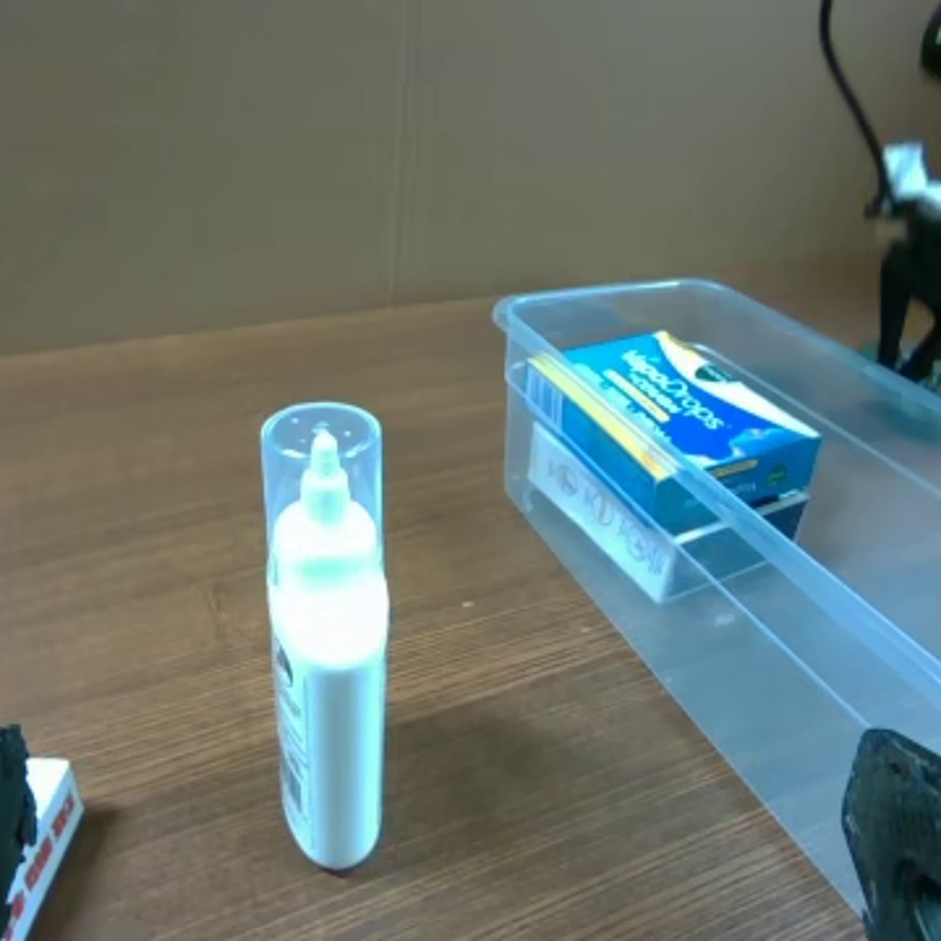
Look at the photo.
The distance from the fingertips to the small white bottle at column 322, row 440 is 0.117 metres.
